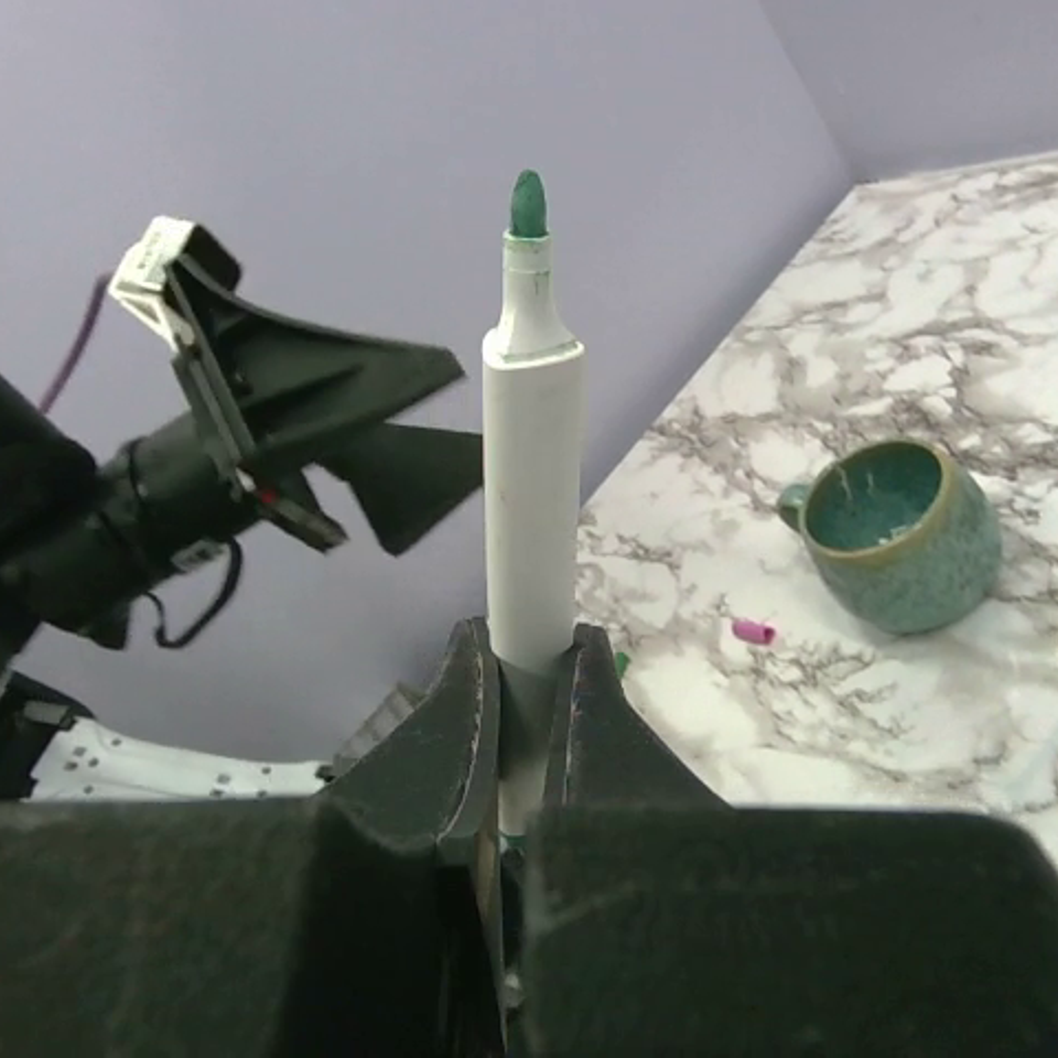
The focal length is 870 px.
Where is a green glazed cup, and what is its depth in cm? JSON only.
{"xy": [920, 574], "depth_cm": 47.5}
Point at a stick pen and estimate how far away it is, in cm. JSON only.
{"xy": [534, 358], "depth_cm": 10.1}
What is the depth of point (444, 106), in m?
0.74
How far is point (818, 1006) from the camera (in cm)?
2.9
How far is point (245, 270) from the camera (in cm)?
70.3
